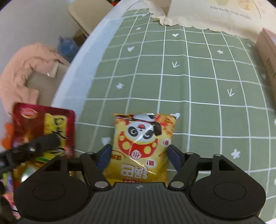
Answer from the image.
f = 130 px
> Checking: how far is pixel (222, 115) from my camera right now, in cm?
Approx. 16.0cm.
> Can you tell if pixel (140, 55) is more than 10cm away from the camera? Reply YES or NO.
YES.
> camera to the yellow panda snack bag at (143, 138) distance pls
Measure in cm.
Approx. 13.1cm.
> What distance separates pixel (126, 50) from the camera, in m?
Approx. 0.260m.
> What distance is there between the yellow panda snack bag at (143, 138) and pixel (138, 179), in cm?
Approx. 4.3cm.
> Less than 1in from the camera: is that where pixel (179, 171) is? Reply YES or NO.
NO.
